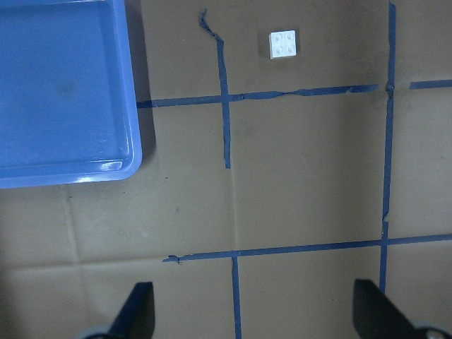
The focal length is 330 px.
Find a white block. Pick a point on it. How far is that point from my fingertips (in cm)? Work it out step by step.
Where the fingertips would meet: pixel (251, 287), depth ~ 16.0 cm
White block: pixel (283, 45), depth ~ 43.3 cm
Ahead = object depth - fingertip depth = 43.3 - 16.0 = 27.3 cm
Right of the fingertips ~ 6.2 cm
Down from the fingertips ~ -22.1 cm
Total distance = sqrt(ahead**2 + right**2 + down**2) = sqrt(27.3**2 + 6.2**2 + (-22.1)**2) = 35.7 cm
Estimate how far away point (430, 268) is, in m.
0.533
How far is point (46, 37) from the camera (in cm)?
44.2
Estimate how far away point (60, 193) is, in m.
0.490
